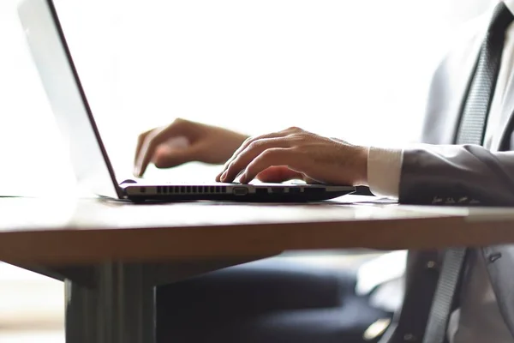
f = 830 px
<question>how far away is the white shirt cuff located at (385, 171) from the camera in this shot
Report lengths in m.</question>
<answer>approx. 0.91 m</answer>
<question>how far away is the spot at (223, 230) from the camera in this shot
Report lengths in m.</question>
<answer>approx. 0.66 m</answer>
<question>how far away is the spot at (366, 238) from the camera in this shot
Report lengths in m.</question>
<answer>approx. 0.69 m</answer>
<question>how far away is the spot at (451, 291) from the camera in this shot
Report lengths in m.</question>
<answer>approx. 1.11 m</answer>
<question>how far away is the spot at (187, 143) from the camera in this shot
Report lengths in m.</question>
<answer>approx. 1.20 m</answer>
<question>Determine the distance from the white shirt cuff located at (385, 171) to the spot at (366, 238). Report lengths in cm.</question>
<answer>approx. 23 cm</answer>
